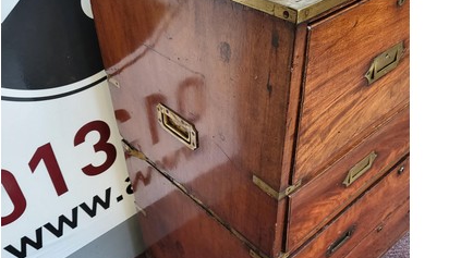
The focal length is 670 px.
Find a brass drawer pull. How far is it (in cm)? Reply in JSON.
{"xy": [178, 126], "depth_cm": 137.0}
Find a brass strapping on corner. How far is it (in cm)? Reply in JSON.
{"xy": [275, 192], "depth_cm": 121.7}
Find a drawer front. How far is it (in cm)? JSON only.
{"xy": [352, 77], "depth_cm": 118.2}
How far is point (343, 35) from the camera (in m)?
1.094
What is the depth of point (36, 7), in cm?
139.4
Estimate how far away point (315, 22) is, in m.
1.028
